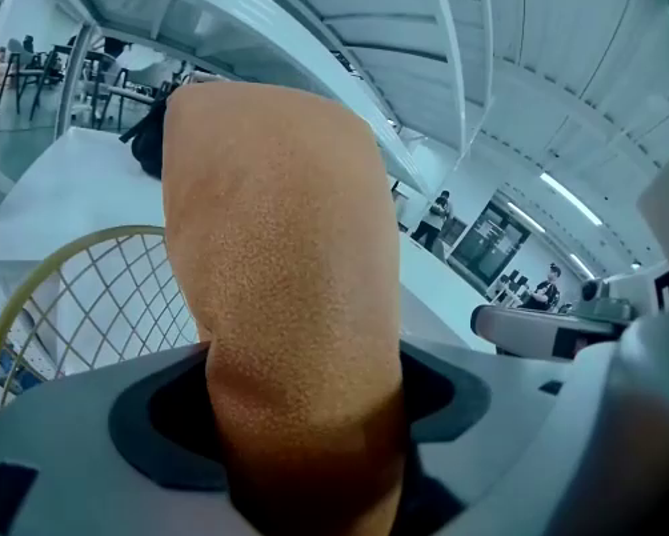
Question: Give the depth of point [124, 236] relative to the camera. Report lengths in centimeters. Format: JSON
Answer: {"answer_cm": 15.4}

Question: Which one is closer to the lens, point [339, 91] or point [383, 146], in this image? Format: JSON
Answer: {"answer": "point [339, 91]"}

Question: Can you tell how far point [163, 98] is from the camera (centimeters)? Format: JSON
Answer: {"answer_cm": 21.9}

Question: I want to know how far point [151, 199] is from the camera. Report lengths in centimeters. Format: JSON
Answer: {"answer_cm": 27.9}

